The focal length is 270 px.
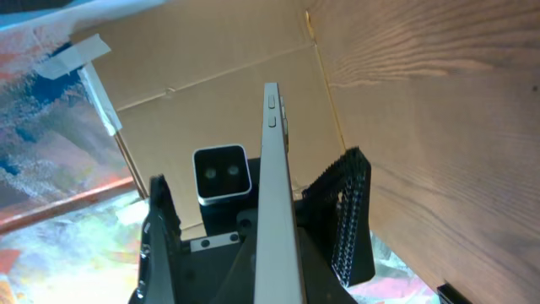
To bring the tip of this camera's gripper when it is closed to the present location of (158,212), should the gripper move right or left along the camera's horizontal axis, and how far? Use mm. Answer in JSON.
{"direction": "left", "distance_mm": 50}

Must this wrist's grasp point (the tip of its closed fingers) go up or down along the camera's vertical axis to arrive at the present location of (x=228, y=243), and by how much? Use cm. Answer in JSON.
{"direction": "down", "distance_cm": 2.9}

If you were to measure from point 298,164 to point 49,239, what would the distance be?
0.76 metres

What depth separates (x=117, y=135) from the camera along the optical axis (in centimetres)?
74.5

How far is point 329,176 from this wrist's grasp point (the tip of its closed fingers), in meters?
0.06

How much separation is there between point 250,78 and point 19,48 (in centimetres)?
58.4

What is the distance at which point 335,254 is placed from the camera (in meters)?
0.15

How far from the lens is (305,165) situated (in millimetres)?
809

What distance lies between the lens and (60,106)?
28.33 inches

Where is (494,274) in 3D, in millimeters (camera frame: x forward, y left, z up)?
(367, -307, -168)

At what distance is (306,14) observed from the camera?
72.7 centimetres

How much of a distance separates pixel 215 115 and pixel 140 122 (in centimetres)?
20.4

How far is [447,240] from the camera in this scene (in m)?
0.45

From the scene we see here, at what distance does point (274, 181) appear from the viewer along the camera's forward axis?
9.1cm

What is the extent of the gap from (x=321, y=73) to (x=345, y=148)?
22.6cm

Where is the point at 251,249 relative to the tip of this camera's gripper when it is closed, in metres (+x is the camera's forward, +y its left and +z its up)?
(-0.018, 0.004, 0.007)

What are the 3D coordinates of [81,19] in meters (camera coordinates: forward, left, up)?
(0.682, 0.468, 0.331)

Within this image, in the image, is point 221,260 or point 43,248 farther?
point 43,248

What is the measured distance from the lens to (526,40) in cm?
23.1

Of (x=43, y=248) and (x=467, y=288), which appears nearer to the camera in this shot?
(x=467, y=288)

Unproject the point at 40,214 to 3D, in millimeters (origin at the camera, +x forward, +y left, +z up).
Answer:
(772, 647, -183)

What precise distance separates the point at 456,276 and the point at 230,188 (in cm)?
46.0

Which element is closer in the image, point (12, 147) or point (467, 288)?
point (467, 288)

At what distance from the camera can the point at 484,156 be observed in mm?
314

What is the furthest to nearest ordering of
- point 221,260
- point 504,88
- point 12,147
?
point 12,147 → point 504,88 → point 221,260

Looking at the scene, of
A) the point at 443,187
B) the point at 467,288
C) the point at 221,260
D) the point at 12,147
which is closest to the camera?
the point at 221,260

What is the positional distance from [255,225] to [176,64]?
0.65 metres
